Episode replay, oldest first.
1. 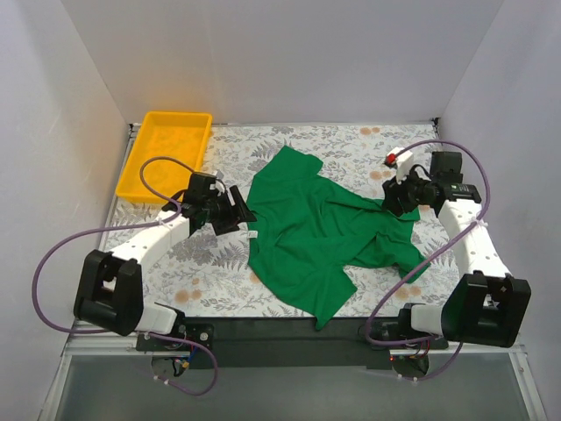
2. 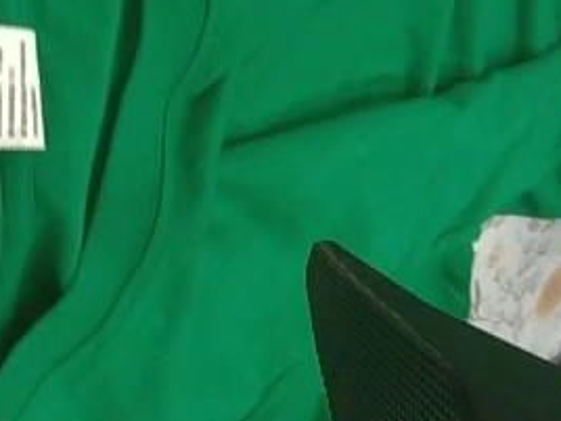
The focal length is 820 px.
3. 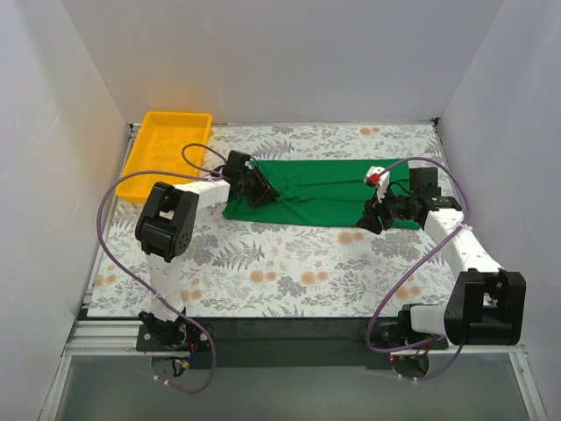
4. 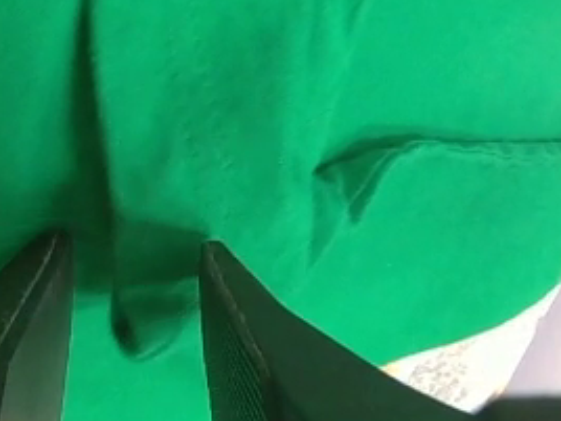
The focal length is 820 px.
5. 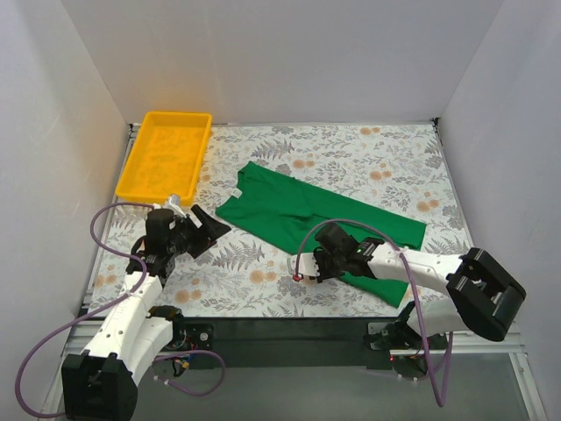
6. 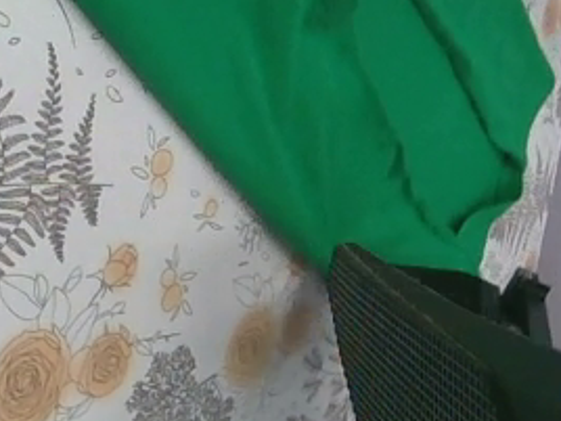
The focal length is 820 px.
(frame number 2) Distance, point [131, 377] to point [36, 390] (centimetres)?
roughly 3.4 cm

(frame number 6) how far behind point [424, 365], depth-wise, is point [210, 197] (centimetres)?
roughly 25.1 cm

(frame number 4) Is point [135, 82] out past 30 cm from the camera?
nope

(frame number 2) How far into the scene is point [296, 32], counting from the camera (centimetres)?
roughly 26.7 cm

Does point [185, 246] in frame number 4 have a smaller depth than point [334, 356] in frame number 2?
nope

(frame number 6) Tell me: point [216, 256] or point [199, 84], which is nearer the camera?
point [199, 84]

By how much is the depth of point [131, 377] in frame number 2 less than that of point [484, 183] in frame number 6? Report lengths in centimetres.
33.6 cm

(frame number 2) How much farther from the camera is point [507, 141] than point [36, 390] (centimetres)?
roughly 14.3 cm

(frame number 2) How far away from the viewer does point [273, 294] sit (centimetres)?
roughly 31.5 cm

